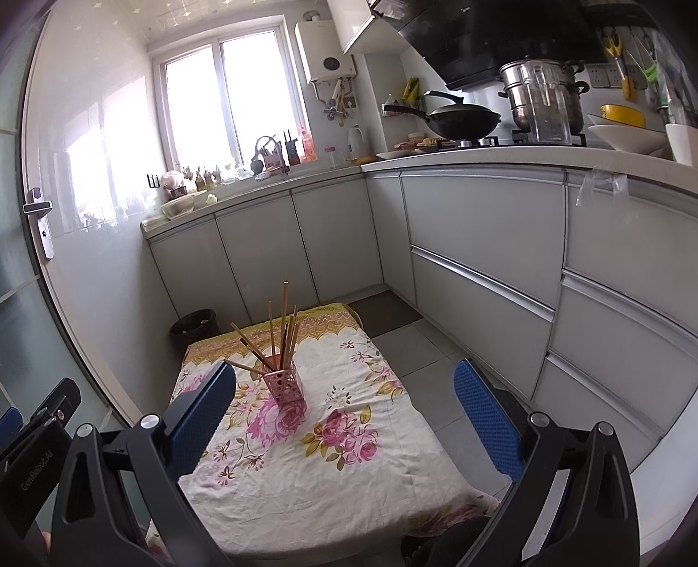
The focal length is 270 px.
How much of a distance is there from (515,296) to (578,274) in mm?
227

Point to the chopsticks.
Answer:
(284, 309)

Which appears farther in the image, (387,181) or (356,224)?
(356,224)

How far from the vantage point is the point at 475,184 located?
26.01 inches

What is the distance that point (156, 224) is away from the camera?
3.968 feet

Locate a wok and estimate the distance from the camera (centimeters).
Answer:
(461,120), 82.9 centimeters

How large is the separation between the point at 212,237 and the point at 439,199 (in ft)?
3.50

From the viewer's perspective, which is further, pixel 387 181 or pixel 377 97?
pixel 377 97

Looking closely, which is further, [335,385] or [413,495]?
[335,385]

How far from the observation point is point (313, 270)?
1.47 metres

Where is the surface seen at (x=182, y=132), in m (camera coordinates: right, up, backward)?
(-1.233, 1.132, -1.519)

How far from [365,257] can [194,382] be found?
1118 mm

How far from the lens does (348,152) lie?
177.5 centimetres

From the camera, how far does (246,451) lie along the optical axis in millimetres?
467

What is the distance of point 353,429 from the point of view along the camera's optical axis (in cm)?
49.2

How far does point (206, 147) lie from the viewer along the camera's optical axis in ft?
5.32

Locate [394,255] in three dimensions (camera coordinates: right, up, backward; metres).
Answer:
(0.229, 0.143, -1.372)

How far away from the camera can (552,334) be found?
530mm

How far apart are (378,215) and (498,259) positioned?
830 mm
